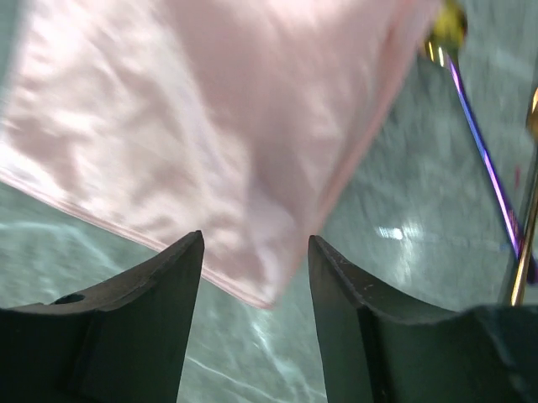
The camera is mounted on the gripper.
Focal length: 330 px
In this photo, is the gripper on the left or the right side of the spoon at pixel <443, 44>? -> left
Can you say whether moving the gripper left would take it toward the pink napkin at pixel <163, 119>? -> yes
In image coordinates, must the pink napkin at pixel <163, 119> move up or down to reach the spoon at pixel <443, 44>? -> up
